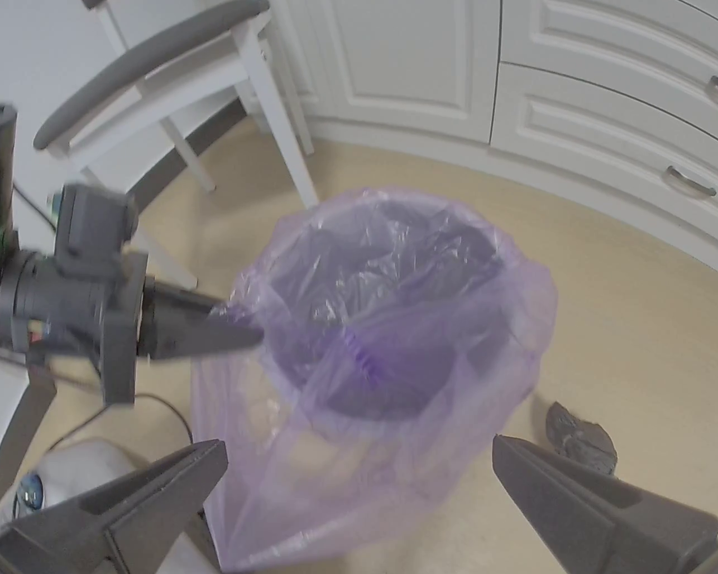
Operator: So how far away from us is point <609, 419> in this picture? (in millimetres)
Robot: 324 mm
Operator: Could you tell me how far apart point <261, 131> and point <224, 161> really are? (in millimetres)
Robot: 183 mm
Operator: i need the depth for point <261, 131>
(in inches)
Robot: 37.9 in
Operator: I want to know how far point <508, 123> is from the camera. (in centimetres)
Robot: 49.1 cm
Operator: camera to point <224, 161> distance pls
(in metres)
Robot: 0.903 m
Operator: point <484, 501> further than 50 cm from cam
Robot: no
